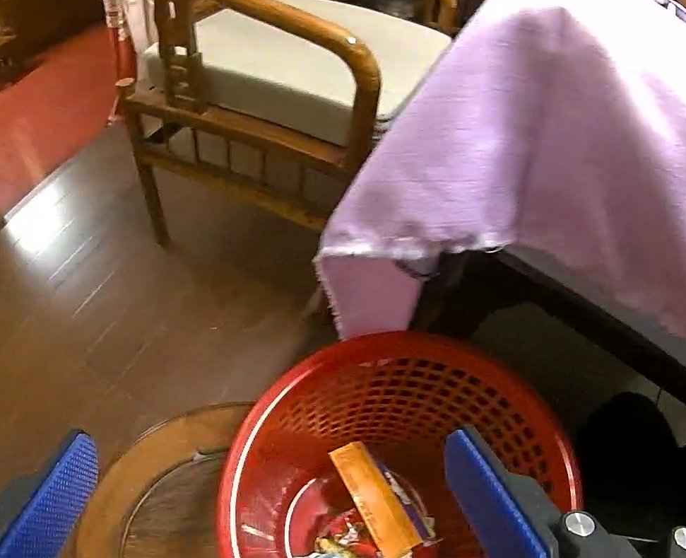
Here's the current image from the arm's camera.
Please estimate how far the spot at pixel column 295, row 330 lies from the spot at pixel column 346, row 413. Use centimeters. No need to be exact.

The distance is about 62 centimeters.

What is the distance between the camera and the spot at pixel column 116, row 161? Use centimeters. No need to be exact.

About 124 centimeters.

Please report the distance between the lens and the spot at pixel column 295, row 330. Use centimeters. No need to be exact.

The camera is 92 centimeters from the spot at pixel column 295, row 330.

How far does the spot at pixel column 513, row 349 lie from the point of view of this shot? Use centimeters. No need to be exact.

30 centimeters or so.

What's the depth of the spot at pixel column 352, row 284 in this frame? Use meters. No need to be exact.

Estimated at 0.22 meters.

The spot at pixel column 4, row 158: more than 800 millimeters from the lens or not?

Yes

